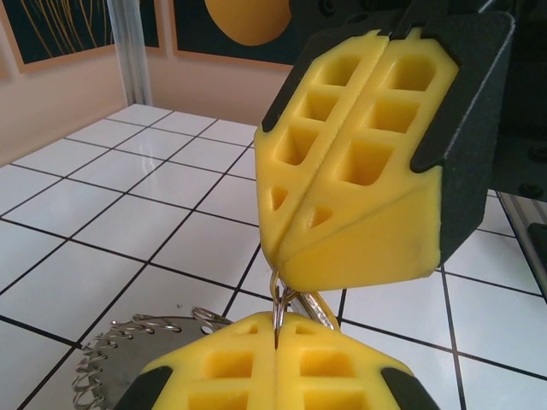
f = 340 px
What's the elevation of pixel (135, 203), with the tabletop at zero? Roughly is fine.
roughly 0 inches
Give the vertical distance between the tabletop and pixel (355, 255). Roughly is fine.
roughly 8 inches
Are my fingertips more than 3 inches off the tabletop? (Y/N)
Y
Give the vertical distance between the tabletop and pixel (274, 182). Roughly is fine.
roughly 8 inches
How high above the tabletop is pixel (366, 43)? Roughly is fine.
roughly 10 inches
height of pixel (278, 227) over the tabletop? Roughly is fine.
roughly 8 inches
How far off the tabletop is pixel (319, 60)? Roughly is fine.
roughly 9 inches
